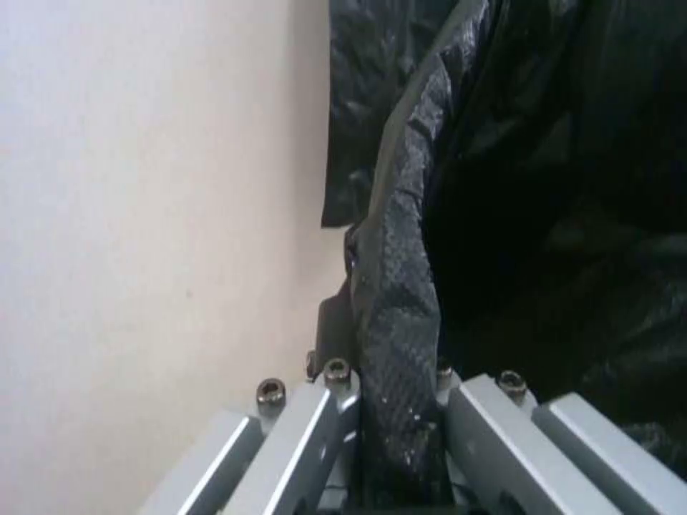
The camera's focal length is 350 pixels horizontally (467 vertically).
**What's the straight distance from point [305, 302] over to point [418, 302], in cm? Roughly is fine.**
about 34 centimetres

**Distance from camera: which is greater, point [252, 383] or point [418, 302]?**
point [252, 383]

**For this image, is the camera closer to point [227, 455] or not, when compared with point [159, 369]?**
yes

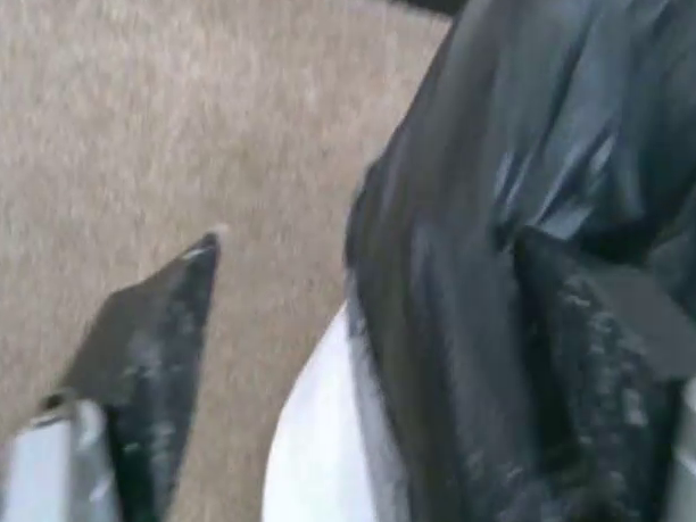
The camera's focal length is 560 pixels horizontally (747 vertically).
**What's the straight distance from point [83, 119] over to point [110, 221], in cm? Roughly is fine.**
about 6 centimetres

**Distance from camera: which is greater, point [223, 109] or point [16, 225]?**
point [223, 109]

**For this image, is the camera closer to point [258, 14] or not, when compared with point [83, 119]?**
no

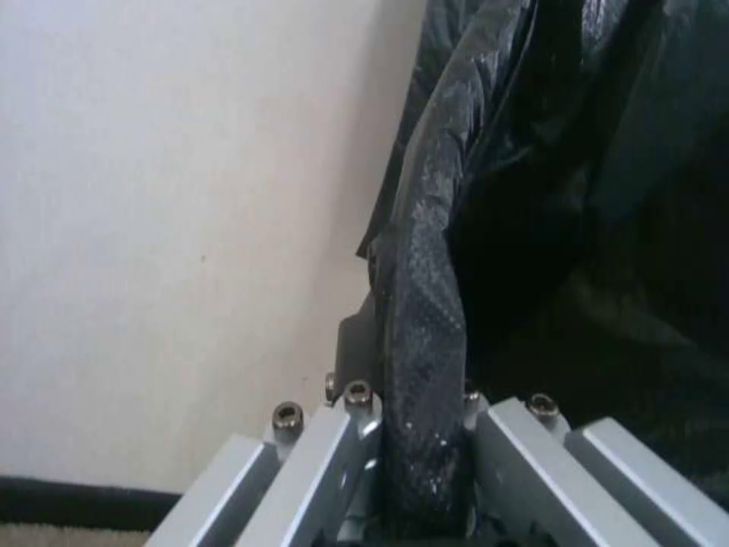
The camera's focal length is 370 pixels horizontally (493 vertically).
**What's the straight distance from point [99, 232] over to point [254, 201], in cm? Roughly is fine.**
about 15 centimetres

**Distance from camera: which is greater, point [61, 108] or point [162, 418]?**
point [162, 418]

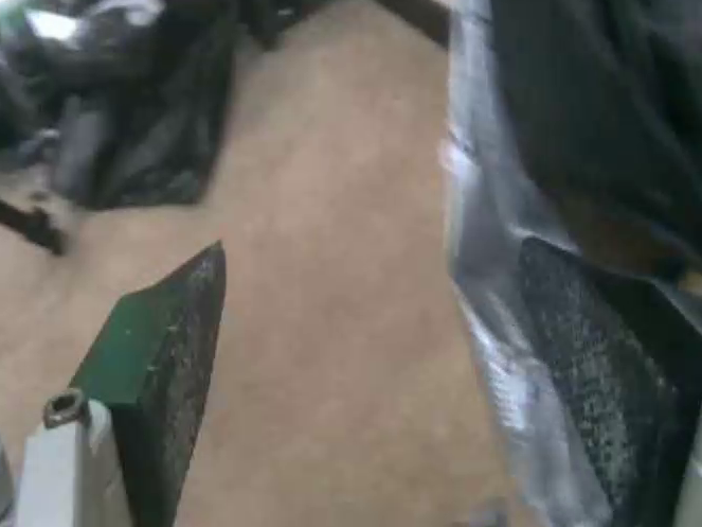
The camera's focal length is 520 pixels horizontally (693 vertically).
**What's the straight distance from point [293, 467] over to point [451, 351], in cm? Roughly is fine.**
about 19 centimetres

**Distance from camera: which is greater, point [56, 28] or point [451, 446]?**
point [56, 28]

